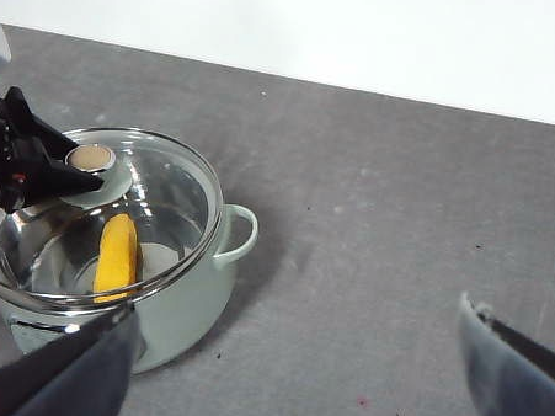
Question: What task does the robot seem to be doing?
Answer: It seems to be placing a lid on a pot or lifting it off.

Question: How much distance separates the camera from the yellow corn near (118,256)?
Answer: 578 mm

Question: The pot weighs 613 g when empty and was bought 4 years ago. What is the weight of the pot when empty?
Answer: 613 g

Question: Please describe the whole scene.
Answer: A pale green pot with a clear lid sits on the left of a grey surface, with a long yellow item inside it. A black gripper is at the lid's knob. The rest of the surface is mostly empty, with a white area behind it and dark, blurry gripper fingers at the bottom corners.

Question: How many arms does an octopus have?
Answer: Eight arms

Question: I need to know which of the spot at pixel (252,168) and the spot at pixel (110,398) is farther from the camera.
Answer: the spot at pixel (252,168)

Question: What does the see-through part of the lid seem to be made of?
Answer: It seems to be made of clear glass.

